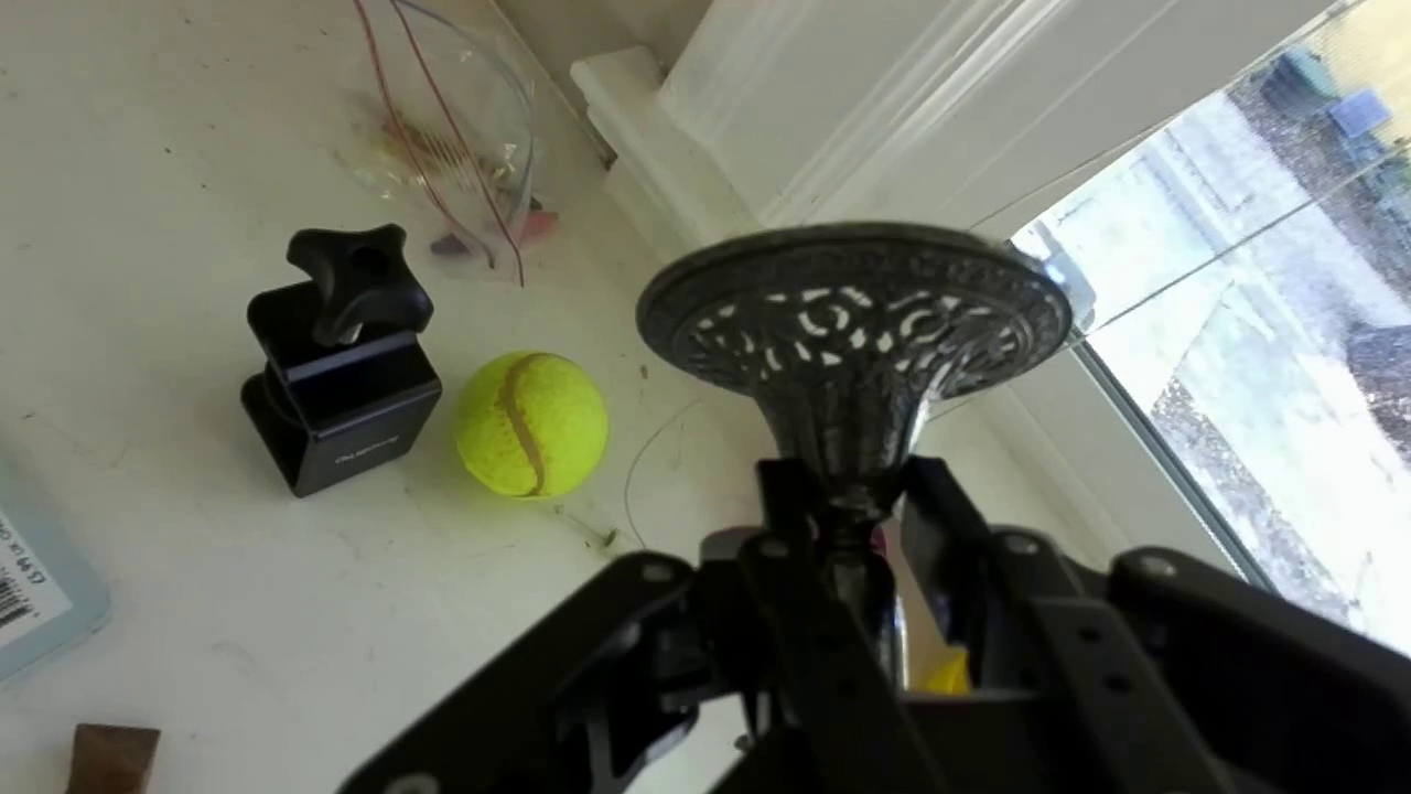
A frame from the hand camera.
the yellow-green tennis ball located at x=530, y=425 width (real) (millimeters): 62
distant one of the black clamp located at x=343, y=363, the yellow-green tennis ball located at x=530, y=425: yellow-green tennis ball
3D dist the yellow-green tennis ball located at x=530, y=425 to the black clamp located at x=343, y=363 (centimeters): 7.4
